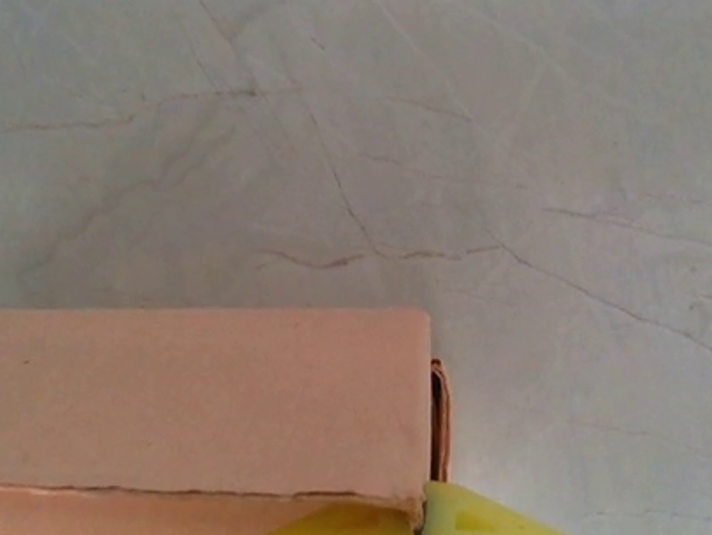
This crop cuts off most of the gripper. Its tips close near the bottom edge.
To center on the box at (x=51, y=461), the arm must translate left.
The vertical component of the box's offset from the gripper axis, in the wrist image, is 12 mm up.
